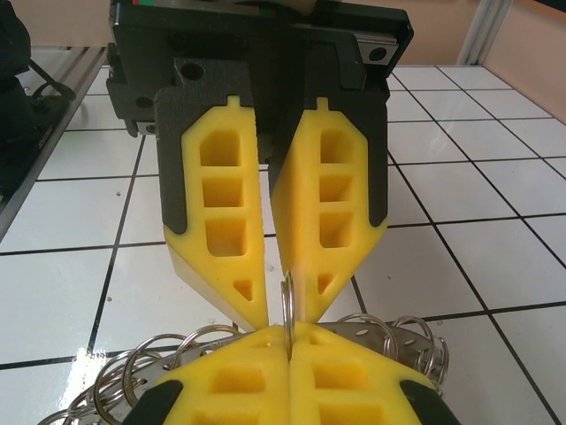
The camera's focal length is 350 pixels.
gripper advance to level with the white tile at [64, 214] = 226 mm
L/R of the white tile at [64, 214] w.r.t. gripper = left
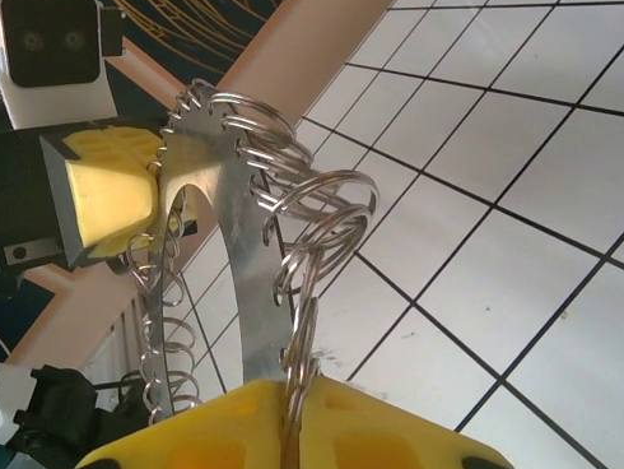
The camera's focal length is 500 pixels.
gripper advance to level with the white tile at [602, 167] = 258 mm
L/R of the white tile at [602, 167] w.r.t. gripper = right
